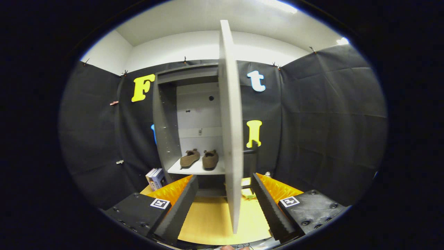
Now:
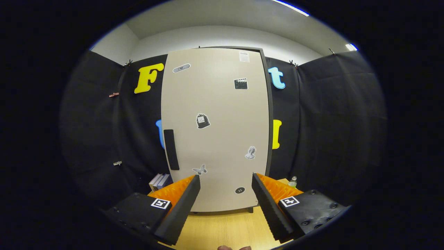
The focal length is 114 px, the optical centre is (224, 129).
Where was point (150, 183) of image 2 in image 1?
[146, 175]
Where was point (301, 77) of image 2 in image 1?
[283, 78]
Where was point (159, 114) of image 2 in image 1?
[152, 119]
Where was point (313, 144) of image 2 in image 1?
[295, 142]
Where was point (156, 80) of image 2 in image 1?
[150, 90]
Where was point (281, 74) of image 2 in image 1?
[261, 77]
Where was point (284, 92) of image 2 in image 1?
[264, 94]
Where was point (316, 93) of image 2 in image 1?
[296, 93]
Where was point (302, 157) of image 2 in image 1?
[286, 154]
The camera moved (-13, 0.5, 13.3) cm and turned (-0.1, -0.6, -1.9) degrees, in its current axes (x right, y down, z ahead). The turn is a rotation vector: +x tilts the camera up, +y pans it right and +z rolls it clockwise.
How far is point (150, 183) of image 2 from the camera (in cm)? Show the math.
Same point in image 1: (146, 175)
Lens distortion: too large to triangulate
Estimated depth: about 43.0 cm
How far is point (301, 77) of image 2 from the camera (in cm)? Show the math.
Same point in image 1: (283, 78)
Lens distortion: too large to triangulate
Estimated depth: about 87.0 cm
